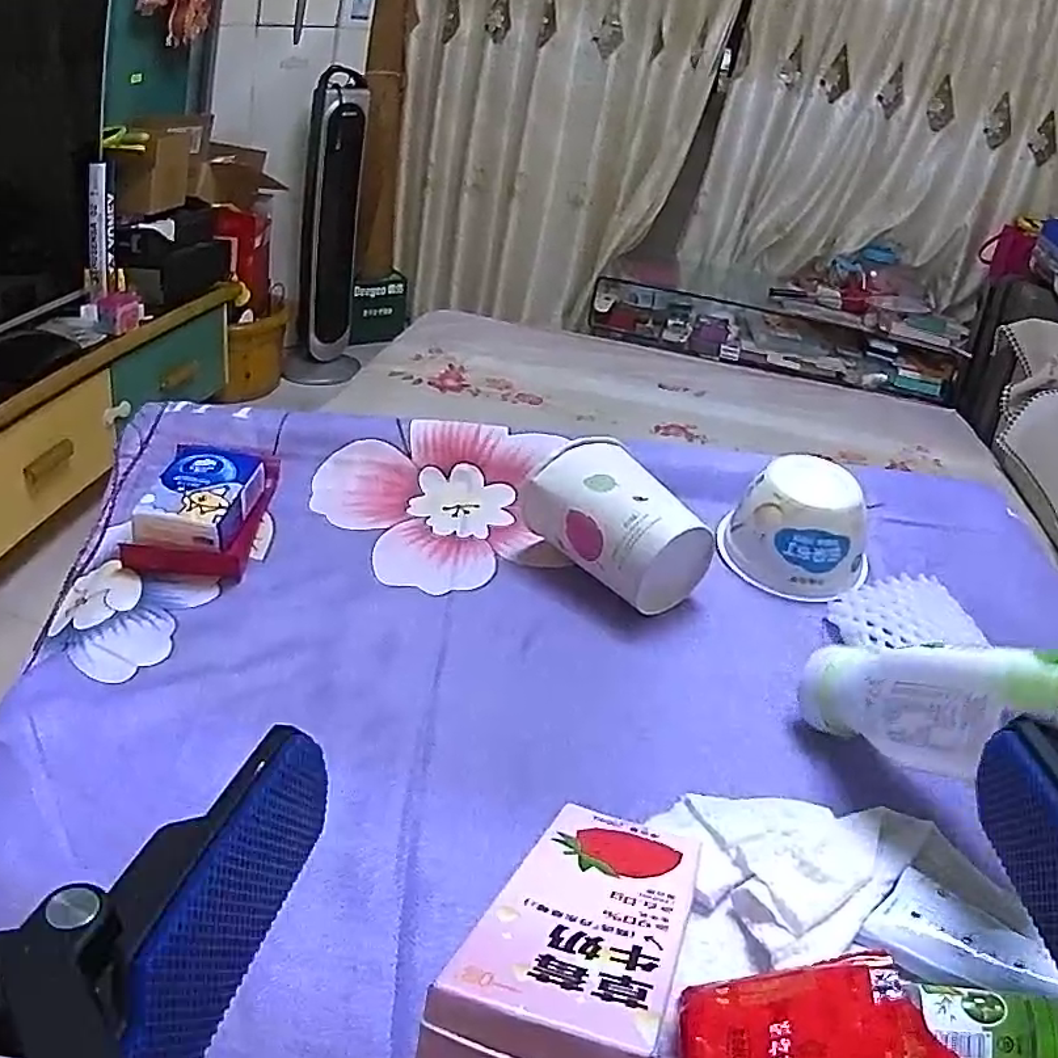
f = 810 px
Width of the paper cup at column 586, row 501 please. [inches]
2.3 in
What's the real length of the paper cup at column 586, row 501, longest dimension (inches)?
3.8 in
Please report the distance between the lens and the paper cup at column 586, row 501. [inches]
15.6 in
